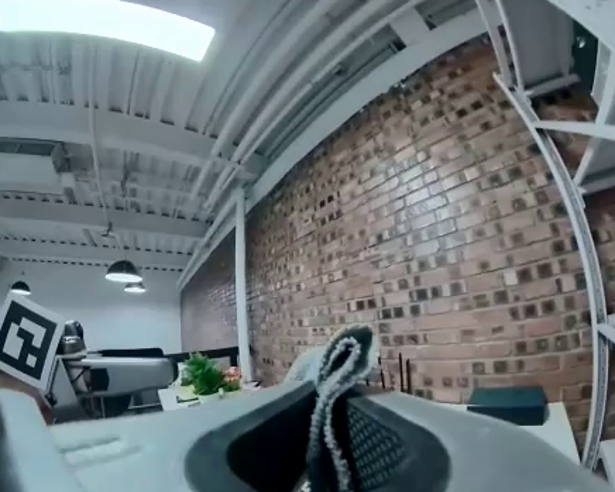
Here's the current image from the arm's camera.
**What's the z-distance of the point at x=308, y=147 from the camera (centimetres)?**
161.1

**What's farther from the viewpoint: the point at x=512, y=296 or the point at x=318, y=343?**
point at x=318, y=343

**Between the point at x=346, y=224 and the point at x=443, y=172, what's closest to the camera?**
point at x=443, y=172

**How much larger is the depth of the point at x=220, y=171 than that of the point at x=330, y=172 (centimetres)?**
92.7

**Next, the distance between the point at x=330, y=172 and the point at x=443, y=172. [centimetres]**
72.0

**Checking: how far is the point at x=346, y=224 from the point at x=318, y=343 (centimetres)?**
72.4

